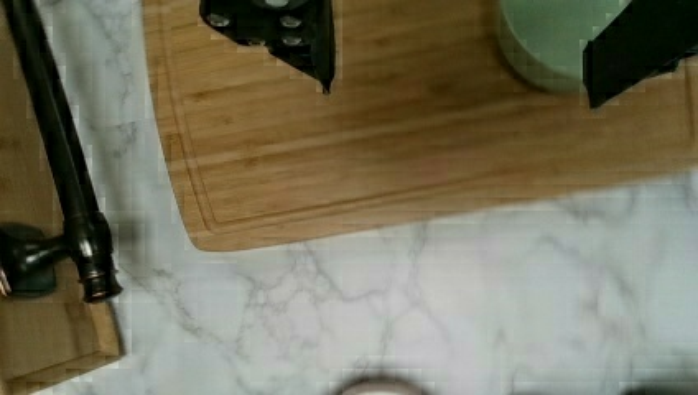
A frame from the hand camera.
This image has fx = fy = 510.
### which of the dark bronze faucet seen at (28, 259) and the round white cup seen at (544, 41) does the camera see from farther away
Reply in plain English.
Farther: the round white cup

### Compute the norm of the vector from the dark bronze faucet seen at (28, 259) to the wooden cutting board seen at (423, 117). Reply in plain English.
Looks like 29 cm.

